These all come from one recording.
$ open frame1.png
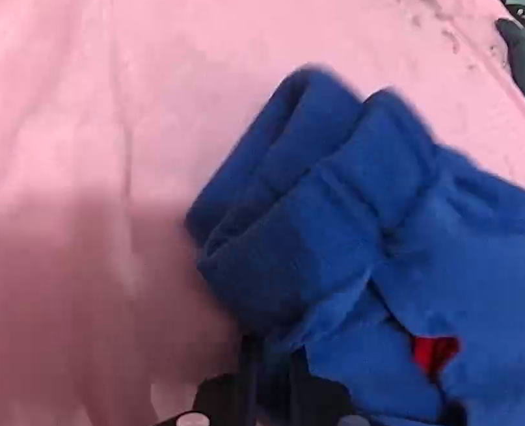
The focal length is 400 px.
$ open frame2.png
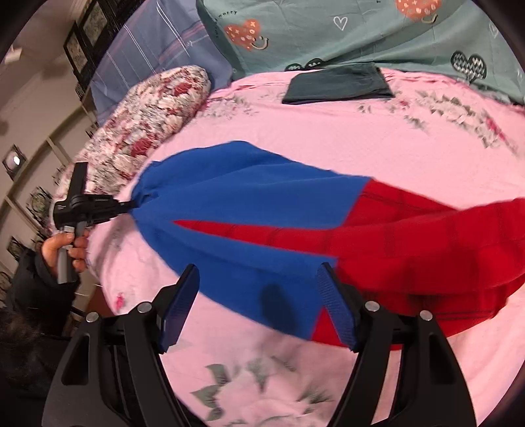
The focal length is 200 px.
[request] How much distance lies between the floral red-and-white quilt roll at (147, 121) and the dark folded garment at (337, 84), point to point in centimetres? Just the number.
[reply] 57.0
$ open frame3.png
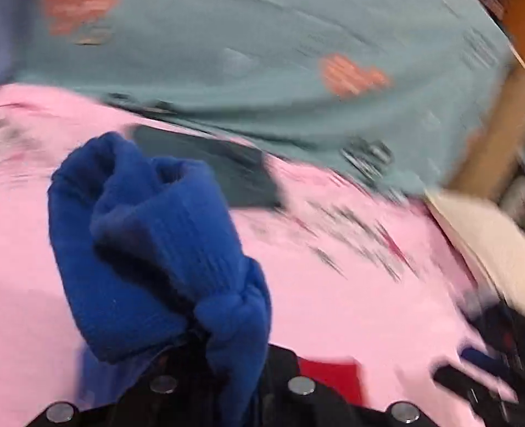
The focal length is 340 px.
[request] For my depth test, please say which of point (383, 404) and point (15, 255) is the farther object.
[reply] point (383, 404)
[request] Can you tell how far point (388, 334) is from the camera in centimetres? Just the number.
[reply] 42.1
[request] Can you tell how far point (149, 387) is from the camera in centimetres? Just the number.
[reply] 6.8
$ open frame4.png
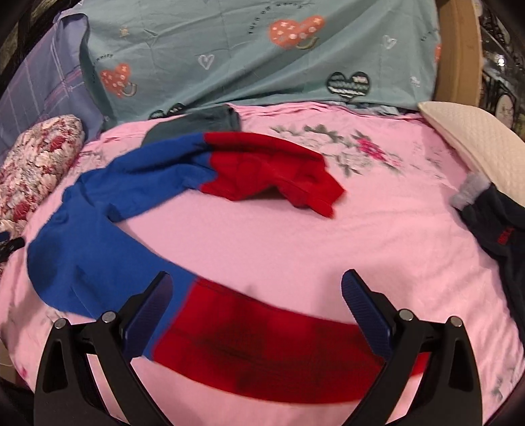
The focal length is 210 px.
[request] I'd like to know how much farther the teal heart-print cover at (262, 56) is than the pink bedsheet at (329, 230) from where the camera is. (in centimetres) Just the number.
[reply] 19.9
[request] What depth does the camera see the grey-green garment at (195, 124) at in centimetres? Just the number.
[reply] 44.4
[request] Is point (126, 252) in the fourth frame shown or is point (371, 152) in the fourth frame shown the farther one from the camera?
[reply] point (371, 152) in the fourth frame shown
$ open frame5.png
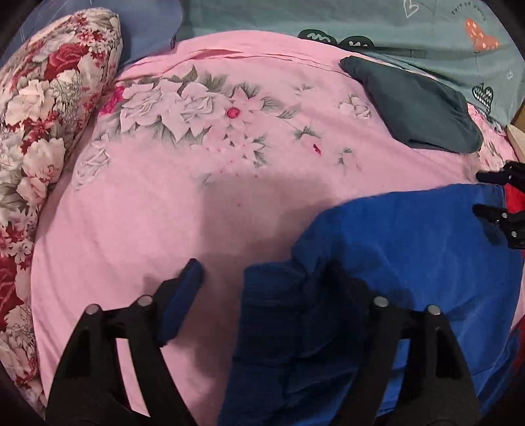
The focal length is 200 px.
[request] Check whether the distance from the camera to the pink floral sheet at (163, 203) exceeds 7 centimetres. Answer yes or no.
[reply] yes
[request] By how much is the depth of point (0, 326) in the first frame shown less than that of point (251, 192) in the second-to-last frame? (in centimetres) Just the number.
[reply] 17.8
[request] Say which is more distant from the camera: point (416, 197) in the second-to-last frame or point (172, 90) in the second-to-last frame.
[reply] point (172, 90) in the second-to-last frame
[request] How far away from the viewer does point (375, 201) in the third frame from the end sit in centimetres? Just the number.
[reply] 81.9
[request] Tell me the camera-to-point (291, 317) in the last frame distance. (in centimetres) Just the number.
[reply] 9.5
